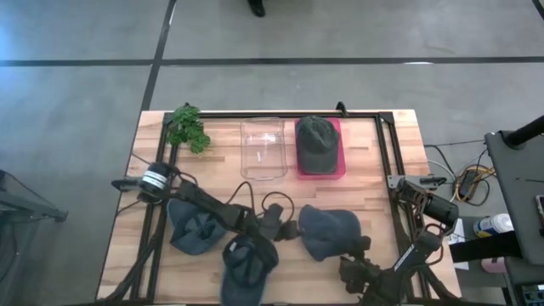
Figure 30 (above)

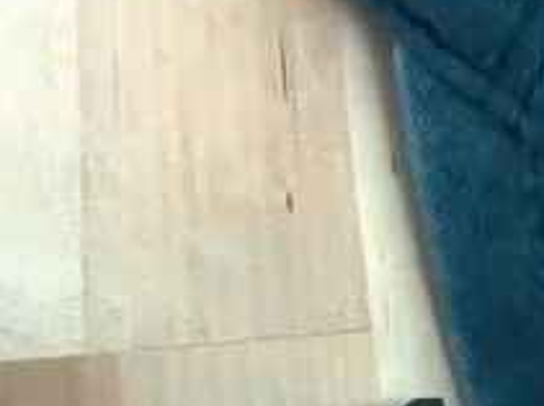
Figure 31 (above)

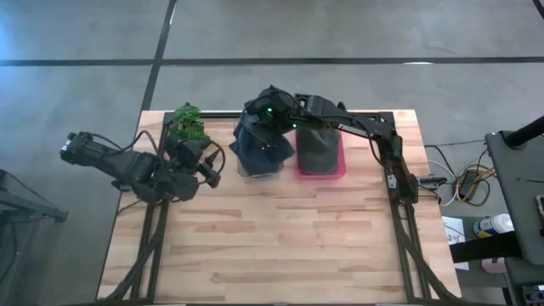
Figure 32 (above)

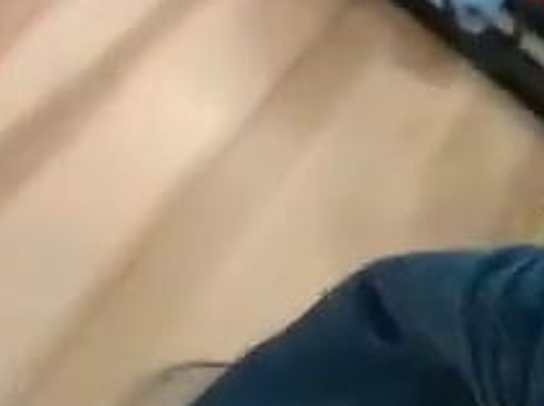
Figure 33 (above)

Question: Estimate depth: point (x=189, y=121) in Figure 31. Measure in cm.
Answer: 10.7

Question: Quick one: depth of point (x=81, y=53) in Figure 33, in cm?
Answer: 44.3

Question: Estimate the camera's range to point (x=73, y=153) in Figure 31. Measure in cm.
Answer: 10.2

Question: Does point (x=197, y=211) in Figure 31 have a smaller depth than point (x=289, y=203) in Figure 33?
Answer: yes

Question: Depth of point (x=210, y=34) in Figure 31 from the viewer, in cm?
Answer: 11.0

